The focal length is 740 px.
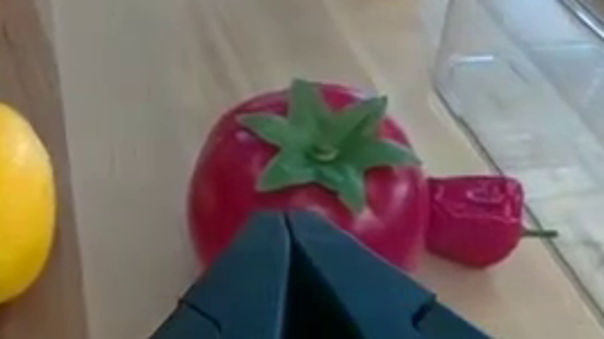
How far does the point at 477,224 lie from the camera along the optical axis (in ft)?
0.834

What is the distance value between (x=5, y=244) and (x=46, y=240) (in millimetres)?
16

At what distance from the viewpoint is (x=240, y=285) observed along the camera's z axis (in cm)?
7.9

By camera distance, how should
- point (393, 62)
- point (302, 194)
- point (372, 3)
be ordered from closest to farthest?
point (302, 194) < point (393, 62) < point (372, 3)

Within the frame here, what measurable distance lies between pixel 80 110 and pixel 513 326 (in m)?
0.174

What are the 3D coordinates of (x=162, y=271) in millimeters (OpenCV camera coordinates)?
(-45, 33, 237)

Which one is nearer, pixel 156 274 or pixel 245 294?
pixel 245 294

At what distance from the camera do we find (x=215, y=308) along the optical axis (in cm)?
7.3

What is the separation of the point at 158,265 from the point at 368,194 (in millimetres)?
80

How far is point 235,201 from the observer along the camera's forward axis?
198 mm

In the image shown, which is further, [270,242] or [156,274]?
[156,274]

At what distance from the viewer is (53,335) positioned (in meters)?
0.213

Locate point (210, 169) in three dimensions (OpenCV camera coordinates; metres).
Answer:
(-0.026, 0.000, 0.206)

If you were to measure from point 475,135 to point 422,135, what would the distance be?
0.076ft

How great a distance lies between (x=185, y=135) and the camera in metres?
0.285

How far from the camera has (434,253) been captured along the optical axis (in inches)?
10.51

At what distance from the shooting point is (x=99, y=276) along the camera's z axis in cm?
23.0

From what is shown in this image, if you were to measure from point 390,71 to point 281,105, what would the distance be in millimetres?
139

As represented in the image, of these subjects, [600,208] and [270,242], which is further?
[600,208]

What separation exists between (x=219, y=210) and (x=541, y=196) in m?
0.151

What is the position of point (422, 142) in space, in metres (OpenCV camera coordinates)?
(0.049, -0.012, 0.310)

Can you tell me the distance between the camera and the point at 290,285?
0.083 metres

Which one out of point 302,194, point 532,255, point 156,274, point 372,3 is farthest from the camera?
point 372,3
